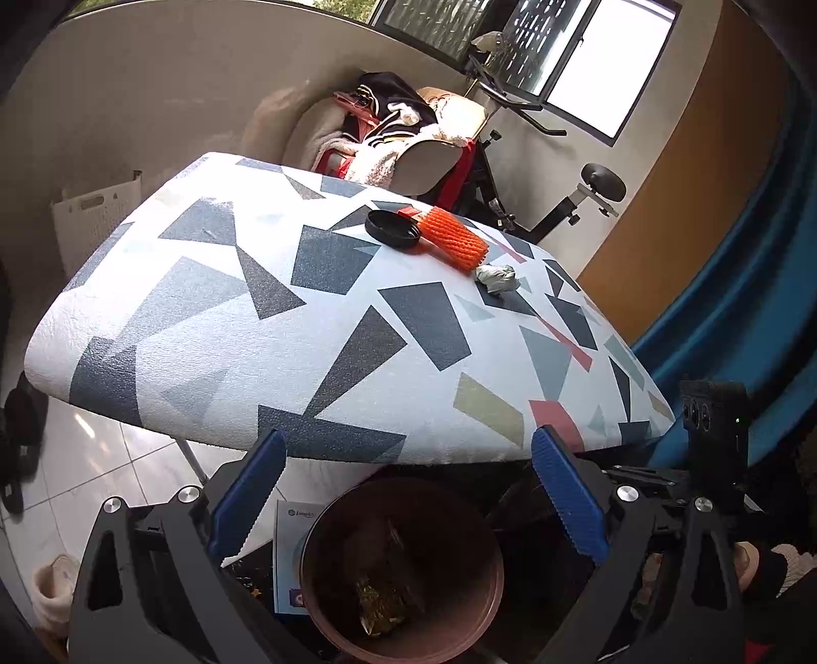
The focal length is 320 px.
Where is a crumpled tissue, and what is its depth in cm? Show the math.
Location: (497, 278)
Opposite edges: (475, 278), (519, 281)
Size in pixels = sqrt((519 - 475)^2 + (281 - 278)^2) = 44 px
Physical size: about 6.8 cm
Distance = focal length * physical size / size in pixels = 320 * 6.8 / 44 = 49.5 cm
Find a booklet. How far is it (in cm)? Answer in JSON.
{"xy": [288, 558], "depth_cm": 44.7}
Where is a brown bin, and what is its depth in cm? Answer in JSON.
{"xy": [497, 587], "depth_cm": 30.5}
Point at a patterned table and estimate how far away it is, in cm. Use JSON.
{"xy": [307, 332], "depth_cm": 28.6}
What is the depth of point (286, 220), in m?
0.41
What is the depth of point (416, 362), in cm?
31.4
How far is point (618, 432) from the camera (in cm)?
36.5
